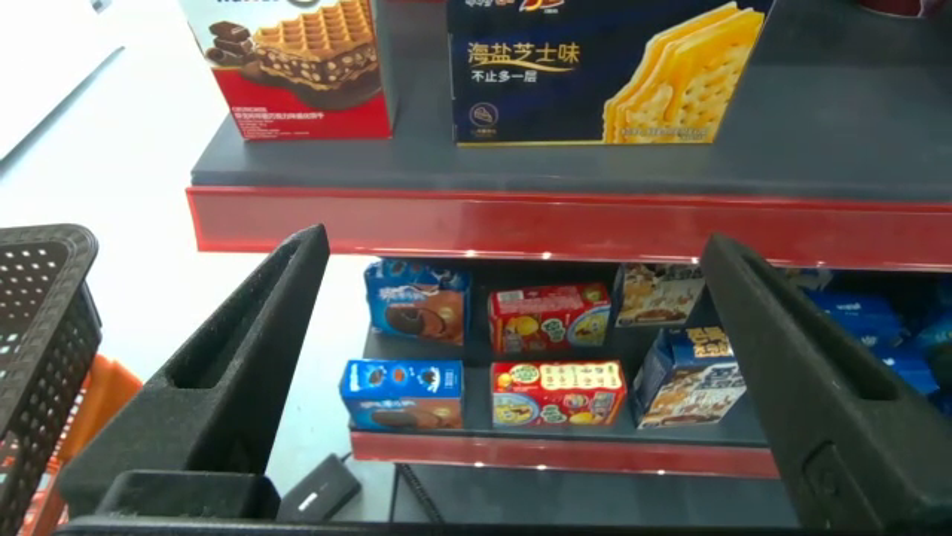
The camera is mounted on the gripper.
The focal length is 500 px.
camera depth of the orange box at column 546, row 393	551 millimetres
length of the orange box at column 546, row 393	146 millimetres
